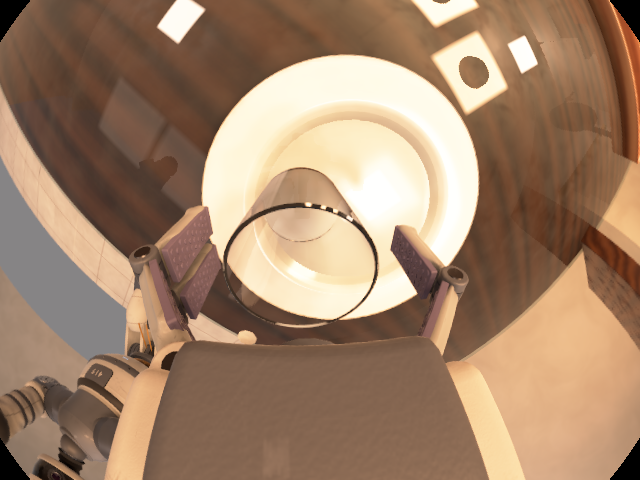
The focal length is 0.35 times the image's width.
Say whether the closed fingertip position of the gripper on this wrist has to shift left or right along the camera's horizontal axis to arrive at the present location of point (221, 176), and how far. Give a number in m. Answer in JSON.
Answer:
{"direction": "left", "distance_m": 0.069}

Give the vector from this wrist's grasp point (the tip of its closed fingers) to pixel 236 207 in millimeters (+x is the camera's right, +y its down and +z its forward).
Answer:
(-60, -28, 47)

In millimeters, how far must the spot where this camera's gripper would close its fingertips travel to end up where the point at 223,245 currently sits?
100

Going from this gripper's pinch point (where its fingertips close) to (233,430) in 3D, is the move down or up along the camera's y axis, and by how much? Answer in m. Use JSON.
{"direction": "down", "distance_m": 0.015}

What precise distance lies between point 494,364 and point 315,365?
2501 mm

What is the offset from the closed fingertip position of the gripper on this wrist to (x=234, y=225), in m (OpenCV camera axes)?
(-0.065, -0.013, 0.055)

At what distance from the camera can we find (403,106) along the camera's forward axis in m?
0.146

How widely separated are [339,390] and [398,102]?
18.4 centimetres

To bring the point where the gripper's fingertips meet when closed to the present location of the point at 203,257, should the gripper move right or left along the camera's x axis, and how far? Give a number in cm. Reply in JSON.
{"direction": "left", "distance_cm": 5.8}

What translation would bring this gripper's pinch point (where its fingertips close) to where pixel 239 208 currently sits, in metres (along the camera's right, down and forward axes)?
(-0.058, -0.027, 0.048)

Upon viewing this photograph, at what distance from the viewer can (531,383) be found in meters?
1.061

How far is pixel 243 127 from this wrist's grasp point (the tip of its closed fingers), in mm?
97

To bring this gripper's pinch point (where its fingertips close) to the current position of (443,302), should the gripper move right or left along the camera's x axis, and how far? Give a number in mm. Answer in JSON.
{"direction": "right", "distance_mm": 58}

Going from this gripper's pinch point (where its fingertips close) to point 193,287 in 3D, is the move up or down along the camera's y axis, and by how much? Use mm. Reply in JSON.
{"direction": "down", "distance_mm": 24}

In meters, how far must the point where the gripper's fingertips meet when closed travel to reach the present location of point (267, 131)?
0.088

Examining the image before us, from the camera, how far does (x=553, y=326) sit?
1185 mm

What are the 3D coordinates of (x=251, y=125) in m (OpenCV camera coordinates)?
(-0.050, -0.084, 0.147)

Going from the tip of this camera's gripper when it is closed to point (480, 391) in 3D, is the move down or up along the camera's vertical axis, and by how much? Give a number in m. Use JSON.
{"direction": "down", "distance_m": 0.031}

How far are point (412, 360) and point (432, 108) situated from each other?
19.0 cm

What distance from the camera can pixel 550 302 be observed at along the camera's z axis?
133.1 centimetres
